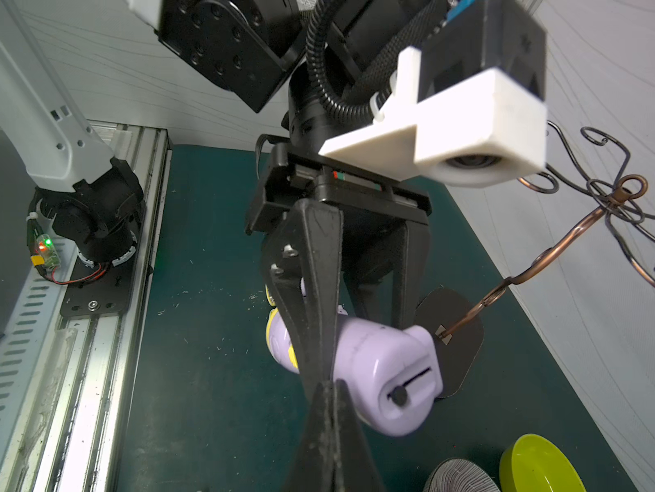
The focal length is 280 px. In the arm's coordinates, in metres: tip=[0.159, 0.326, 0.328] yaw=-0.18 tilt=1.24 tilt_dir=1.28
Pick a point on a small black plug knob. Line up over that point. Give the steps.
Small black plug knob: pixel (397, 395)
Where the gripper would land: (245, 481)
Offset right in the picture ≈ 0.025 m
Offset up in the picture ≈ 0.002 m
Picture right, in the arm's axes = (cos(yaw), sin(yaw)) = (cos(-0.18), sin(-0.18)) = (0.984, -0.179)
Picture up, in the arm's axes = (-sin(yaw), cos(yaw)) = (0.179, 0.984)
Move = offset right × picture right + offset up × picture up = 0.025 × (0.984, -0.179) + 0.002 × (0.179, 0.984) = (0.025, -0.003) m
Goal = tip + move = (0.159, 0.326) + (0.025, -0.003) = (0.184, 0.323) m
Distance to move = √(0.025² + (-0.003)²) = 0.025 m
Lined up to begin with (within 0.02 m)? 0.025 ≥ 0.02, so no
